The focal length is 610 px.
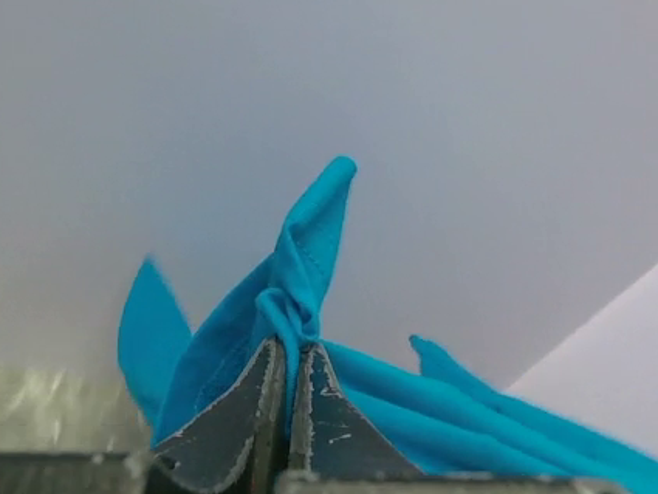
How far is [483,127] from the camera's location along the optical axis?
1.988 feet

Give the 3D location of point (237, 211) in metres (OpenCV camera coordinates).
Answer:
(-0.090, -0.034, 0.598)

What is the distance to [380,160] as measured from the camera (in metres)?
0.60

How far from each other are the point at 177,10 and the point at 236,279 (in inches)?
11.74

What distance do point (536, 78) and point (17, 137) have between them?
461 millimetres

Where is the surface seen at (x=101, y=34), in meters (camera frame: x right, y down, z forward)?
(-0.167, -0.155, 0.448)

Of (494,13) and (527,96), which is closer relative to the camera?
(494,13)

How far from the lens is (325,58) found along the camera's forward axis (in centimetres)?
50.9

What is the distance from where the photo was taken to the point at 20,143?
0.49 m

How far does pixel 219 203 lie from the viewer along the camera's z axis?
0.58 m

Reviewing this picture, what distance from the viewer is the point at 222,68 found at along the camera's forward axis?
19.35 inches

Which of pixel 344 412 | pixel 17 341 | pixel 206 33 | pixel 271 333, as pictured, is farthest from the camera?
pixel 17 341

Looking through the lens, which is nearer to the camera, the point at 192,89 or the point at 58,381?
the point at 192,89

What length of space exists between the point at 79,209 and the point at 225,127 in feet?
0.51

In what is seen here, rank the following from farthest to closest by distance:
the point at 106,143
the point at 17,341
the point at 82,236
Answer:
the point at 17,341
the point at 82,236
the point at 106,143

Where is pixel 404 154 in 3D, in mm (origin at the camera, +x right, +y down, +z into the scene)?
(74, -91, 603)

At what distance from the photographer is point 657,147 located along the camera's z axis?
695mm

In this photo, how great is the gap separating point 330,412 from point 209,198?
0.50 meters

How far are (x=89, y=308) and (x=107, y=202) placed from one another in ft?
0.48

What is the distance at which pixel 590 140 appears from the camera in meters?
0.66

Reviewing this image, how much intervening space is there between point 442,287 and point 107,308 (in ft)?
1.32

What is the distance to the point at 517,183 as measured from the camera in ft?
2.21

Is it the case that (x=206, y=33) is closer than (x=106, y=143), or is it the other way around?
(x=206, y=33)
